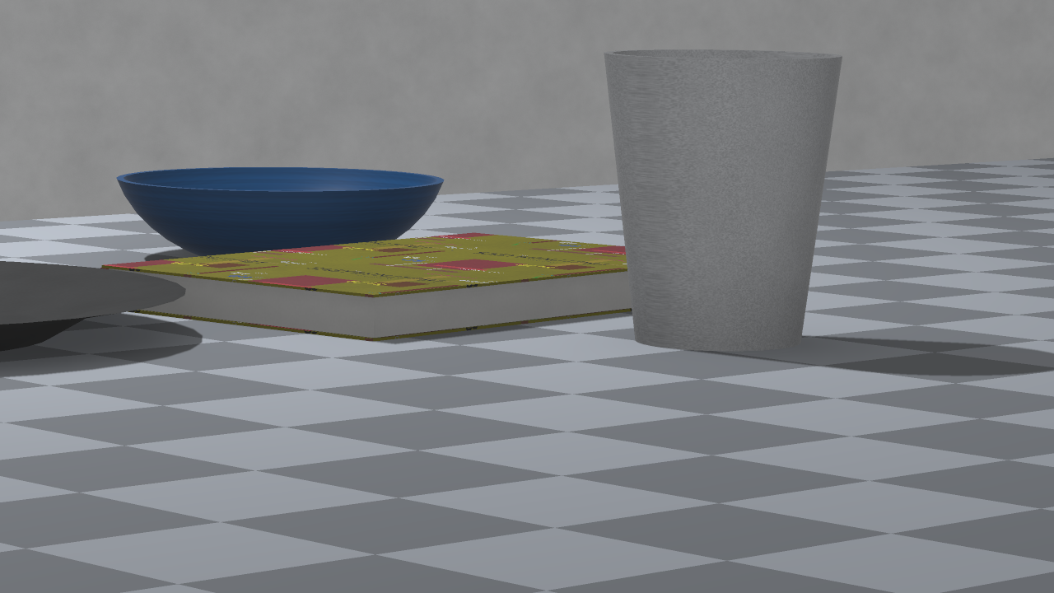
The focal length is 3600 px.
Could you estimate how far the cup at 720,190 is from the camera? Use m. Return JSON.
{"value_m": 1.21}
Distance between the cup at 720,190 and the surface at 263,287 please
Use m. Return JSON.
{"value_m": 0.17}
Pick the farther one: the book at 398,285 or the bowl at 277,212. Return JSON.
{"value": "bowl"}
Which is closer: the surface at 808,47, the surface at 445,226? Return JSON.
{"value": "surface at 445,226"}
how far the bowl at 277,212 from the book at 398,285
Use m. Return JSON.
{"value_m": 0.20}
